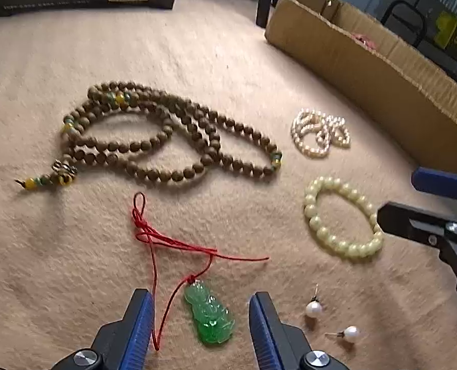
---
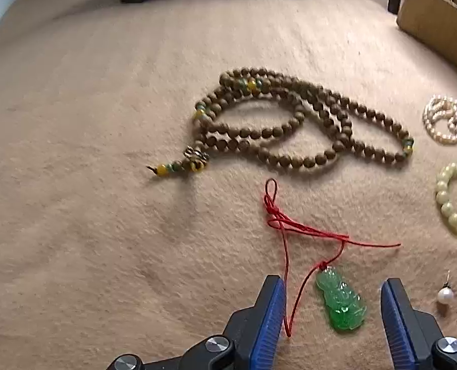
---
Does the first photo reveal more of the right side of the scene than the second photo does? yes
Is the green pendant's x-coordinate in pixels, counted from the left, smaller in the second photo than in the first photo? no
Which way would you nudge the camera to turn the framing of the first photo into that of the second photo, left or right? left
